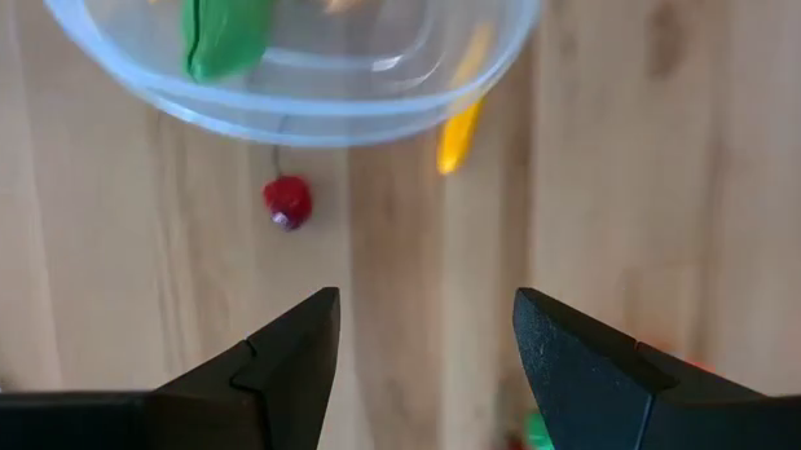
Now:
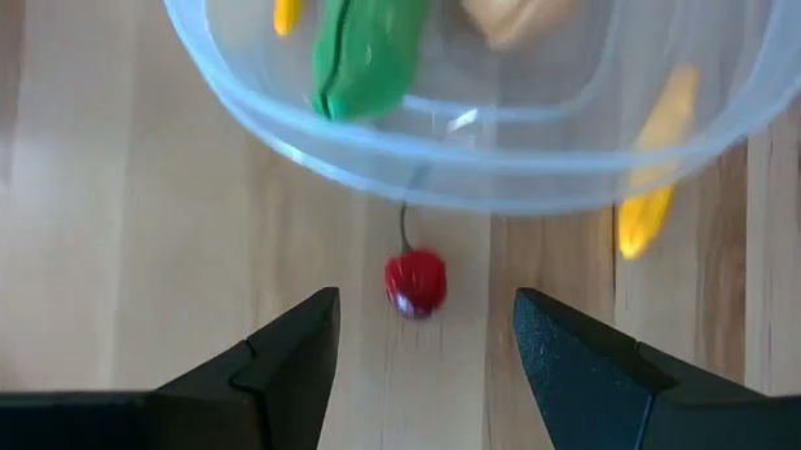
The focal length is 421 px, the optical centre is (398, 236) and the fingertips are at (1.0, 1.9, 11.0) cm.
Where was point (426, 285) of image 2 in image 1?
[295, 203]
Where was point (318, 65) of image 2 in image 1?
[184, 33]
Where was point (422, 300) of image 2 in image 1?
[295, 215]
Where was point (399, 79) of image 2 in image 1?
[253, 41]
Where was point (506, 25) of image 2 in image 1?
out of view
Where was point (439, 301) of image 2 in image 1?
[308, 215]
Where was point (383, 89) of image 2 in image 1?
[241, 51]
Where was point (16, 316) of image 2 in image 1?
out of view
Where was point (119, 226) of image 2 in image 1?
[33, 176]
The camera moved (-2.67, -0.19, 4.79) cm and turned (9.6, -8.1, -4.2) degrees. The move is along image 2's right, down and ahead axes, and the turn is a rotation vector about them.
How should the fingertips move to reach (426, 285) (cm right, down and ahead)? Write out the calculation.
Same point in image 1: (295, 203)
Lens distortion: small
Without the rotation = (295, 203) rotated by (-9.6, 8.1, 4.2) degrees = (357, 269)
Shift in x = 357 - 426 = -69 px
Pixels from centre = 357 - 398 = -41 px
Depth = (focal length · move right - pixels from centre · move ahead) / shift = (421 · (-2.67) - (-41) · 4.79) / (-69) = (-1124.07 - (-196.39)) / (-69) = -927.68 / (-69) = 13.4 cm
Right of the camera = (x - centre x) · depth / focal length = (426 - 398) · 13.4 / 421 = 0.9 cm
Down from the camera = (y - centre y) · depth / focal length = (285 - 236) · 13.4 / 421 = 1.6 cm
Offset = (right, down, depth) - fingertips = (0.9, 1.6, 13.4) - (1.0, 1.9, 11.0) = (-0.1, -0.3, 2.4) cm
Between the fingers? no
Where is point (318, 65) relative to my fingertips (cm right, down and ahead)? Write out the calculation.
Same point in image 1: (184, 33)
Lens distortion: small
Without the rotation = (184, 33) rotated by (-9.6, 8.1, 4.2) degrees = (276, 111)
Shift in y = 111 - 65 = 46 px
Pixels from centre = 111 - 236 = -125 px
Depth = (focal length · move down - pixels from centre · move ahead) / shift = (421 · (-0.19) - (-125) · 4.79) / 46 = (-79.99 - (-598.75)) / 46 = 518.76 / 46 = 11.3 cm
Right of the camera = (x - centre x) · depth / focal length = (318 - 398) · 11.3 / 421 = -2.1 cm
Down from the camera = (y - centre y) · depth / focal length = (65 - 236) · 11.3 / 421 = -4.6 cm
Offset = (right, down, depth) - fingertips = (-2.1, -4.6, 11.3) - (1.0, 1.9, 11.0) = (-3.1, -6.5, 0.3) cm
Between the fingers? no
